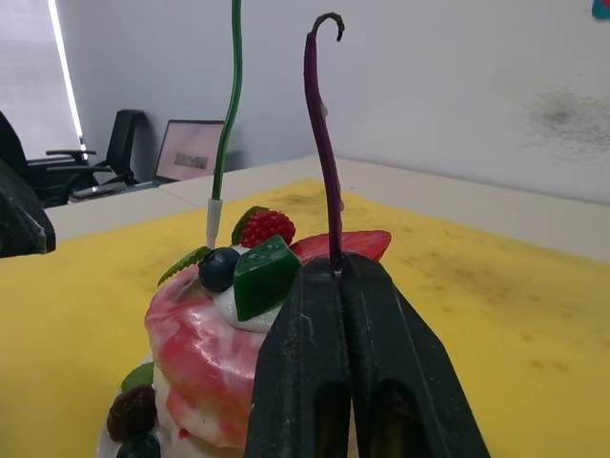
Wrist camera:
> Camera distance of point (245, 317)?
0.111 m
> Which one's nearer, point (481, 256) or the reddish-brown candle at pixel (324, 143)?
The reddish-brown candle at pixel (324, 143)
> Who's closer to the camera, point (602, 139) or point (406, 231)?
Point (406, 231)
> need distance point (451, 373) to point (602, 139)
0.588 m
